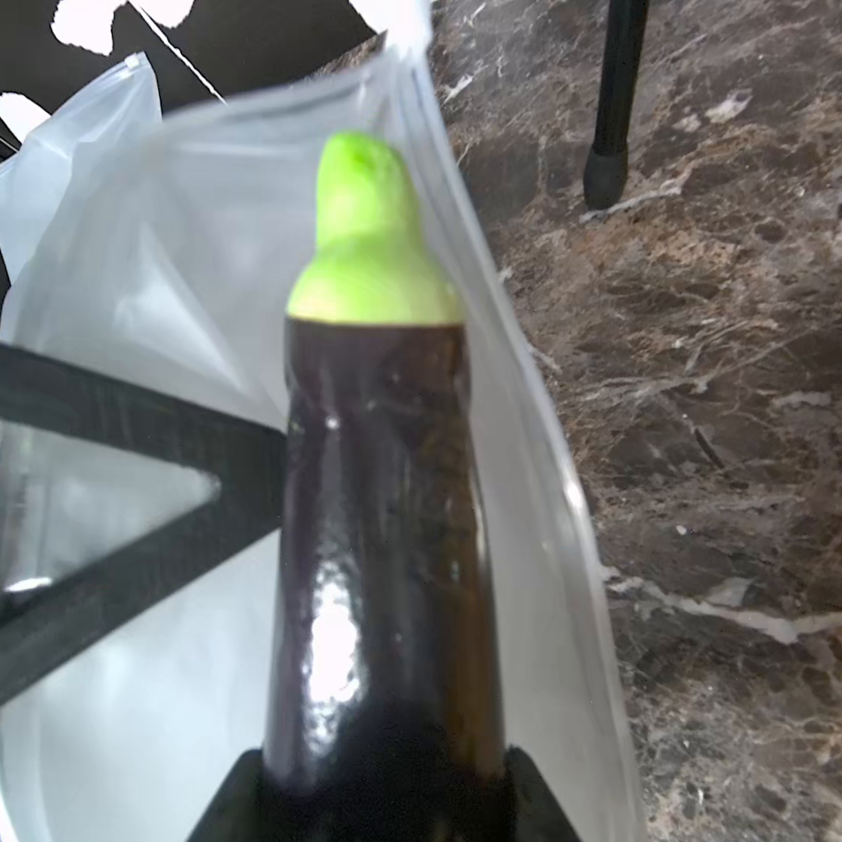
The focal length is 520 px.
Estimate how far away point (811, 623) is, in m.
0.16
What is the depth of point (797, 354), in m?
0.18
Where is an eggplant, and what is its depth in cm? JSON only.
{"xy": [387, 803], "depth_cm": 6.5}
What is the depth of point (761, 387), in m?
0.19
